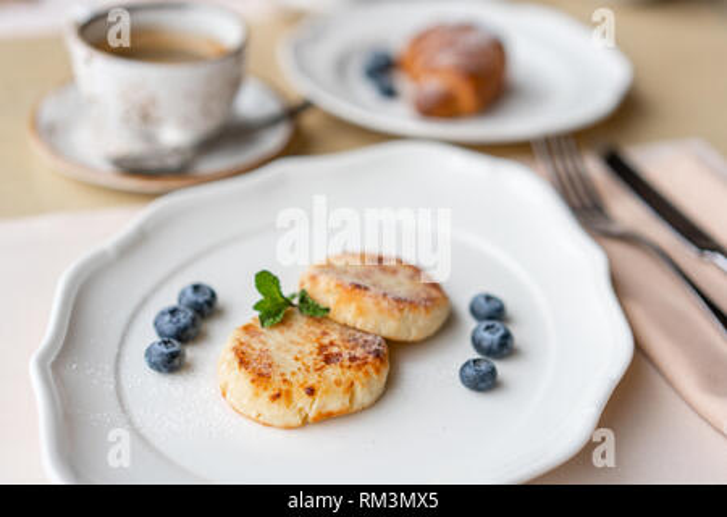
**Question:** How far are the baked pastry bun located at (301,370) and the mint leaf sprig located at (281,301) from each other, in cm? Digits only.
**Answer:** 4.1

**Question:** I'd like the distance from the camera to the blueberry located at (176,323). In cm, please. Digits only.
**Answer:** 53.3

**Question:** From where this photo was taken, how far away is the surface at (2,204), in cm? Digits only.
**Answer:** 64.5

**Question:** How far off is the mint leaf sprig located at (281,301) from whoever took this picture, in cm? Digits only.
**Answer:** 53.9

